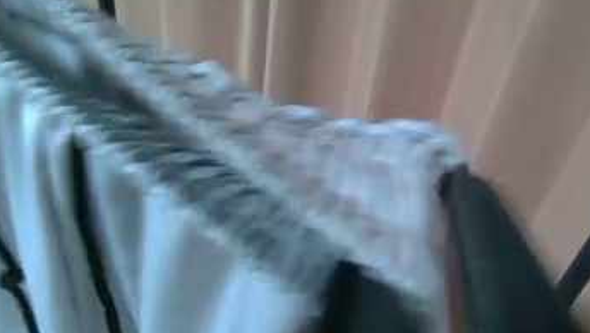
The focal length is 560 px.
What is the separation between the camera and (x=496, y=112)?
69.3cm

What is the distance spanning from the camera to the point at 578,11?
0.57 metres

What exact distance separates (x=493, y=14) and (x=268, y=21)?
1.060 ft

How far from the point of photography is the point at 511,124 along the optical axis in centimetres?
68.7

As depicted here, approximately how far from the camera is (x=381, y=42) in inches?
28.50

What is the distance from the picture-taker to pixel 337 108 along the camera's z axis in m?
0.86

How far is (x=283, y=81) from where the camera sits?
842 millimetres

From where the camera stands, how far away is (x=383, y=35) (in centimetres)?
71.8

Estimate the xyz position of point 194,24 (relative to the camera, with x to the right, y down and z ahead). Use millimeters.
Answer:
(-145, -209, 890)

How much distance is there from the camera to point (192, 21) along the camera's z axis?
2.907 ft

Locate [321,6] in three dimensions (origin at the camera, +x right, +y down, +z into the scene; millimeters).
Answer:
(38, -210, 761)

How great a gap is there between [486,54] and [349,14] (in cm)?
19.8

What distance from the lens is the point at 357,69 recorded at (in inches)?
31.14

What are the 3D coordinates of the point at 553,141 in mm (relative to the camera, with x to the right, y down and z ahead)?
(319, -32, 658)
